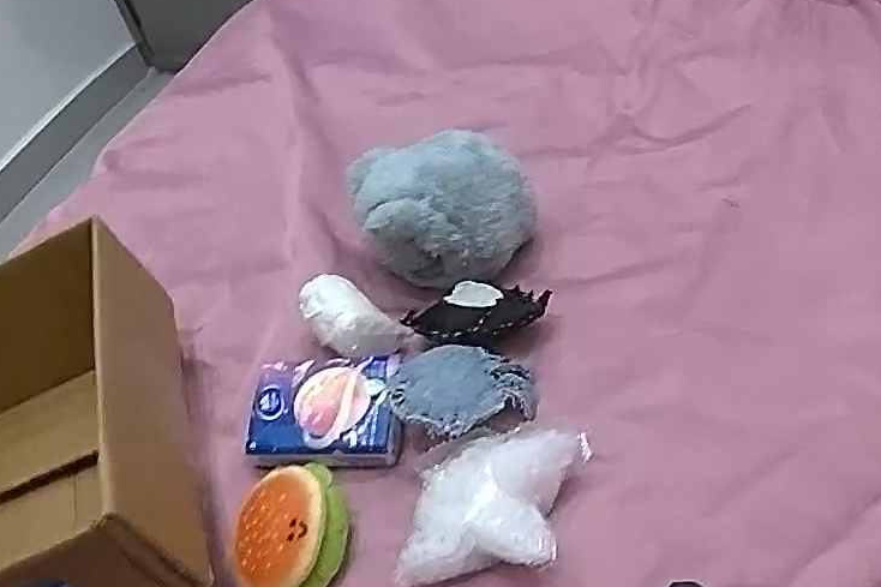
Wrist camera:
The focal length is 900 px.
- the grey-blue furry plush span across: 3.4 inches
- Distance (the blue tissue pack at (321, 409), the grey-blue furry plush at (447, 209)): 4.3 inches
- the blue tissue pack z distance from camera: 15.9 inches
